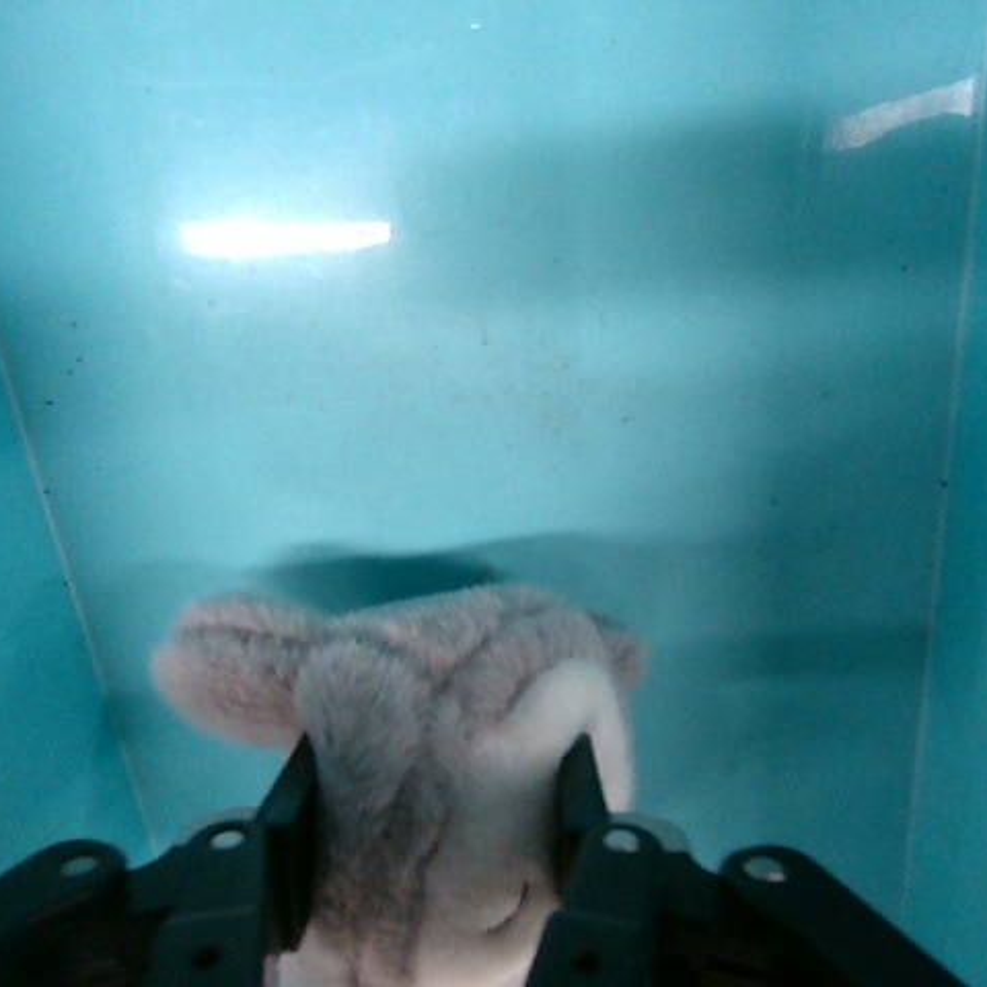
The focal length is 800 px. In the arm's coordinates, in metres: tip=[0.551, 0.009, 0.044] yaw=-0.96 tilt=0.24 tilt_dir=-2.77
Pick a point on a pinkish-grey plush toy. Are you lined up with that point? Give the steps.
Pinkish-grey plush toy: pixel (426, 710)
Going straight down, the gripper lands at: (443, 803)
Gap right in the image ≈ 0.000 m
Gap up in the image ≈ 0.034 m
Image right, in the arm's axes = (cos(yaw), sin(yaw)) = (cos(-0.96), sin(-0.96)) = (0.574, -0.819)
Image up, in the arm's axes = (-sin(yaw), cos(yaw)) = (0.819, 0.574)
Move = gap right · image right + gap up · image up = 0.000 · (0.574, -0.819) + 0.034 · (0.819, 0.574) = (0.028, 0.020) m
Goal = tip + move = (0.551, 0.009) + (0.028, 0.020) = (0.579, 0.029) m
Distance to move = √(0.028² + 0.020²) = 0.034 m
Lined up (within 0.02 m)? 0.034 ≥ 0.02, so no
